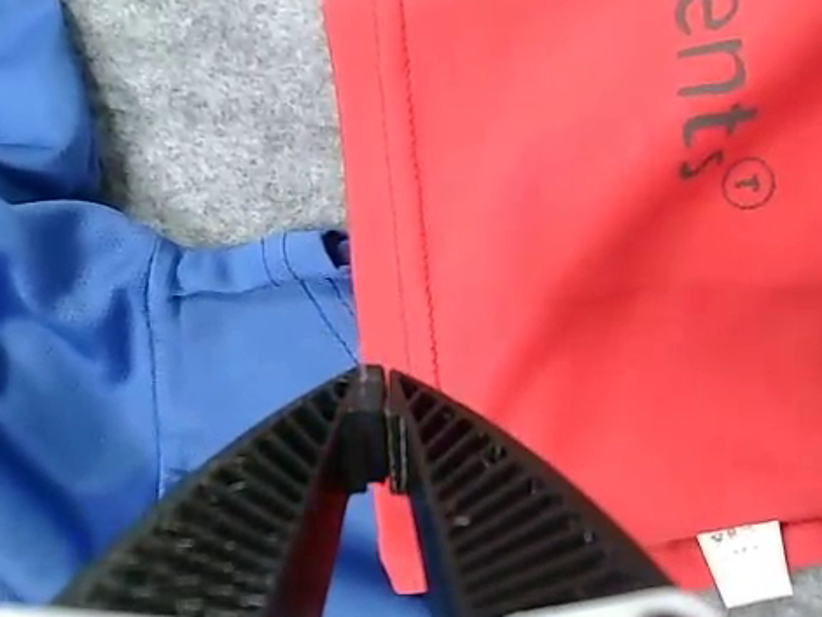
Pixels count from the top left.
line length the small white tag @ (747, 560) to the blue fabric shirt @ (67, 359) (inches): 6
